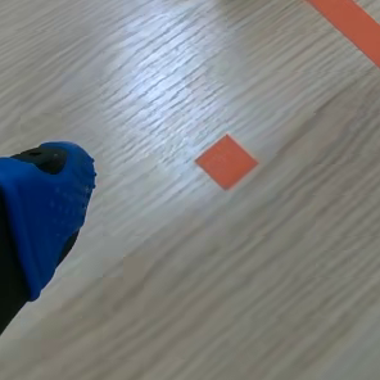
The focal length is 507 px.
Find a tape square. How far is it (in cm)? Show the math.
Pixel: (226, 162)
Edges: (210, 146), (242, 178)
Size in the image = √((242 - 210)² + (178 - 146)²) = 45 px
Real size ≈ 2.0 cm
Distance = focal length · real size / size in the image = 507 · 2.0 / 45 = 22.5 cm
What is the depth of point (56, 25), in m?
0.248
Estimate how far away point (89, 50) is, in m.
0.243
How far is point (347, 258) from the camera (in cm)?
21.3
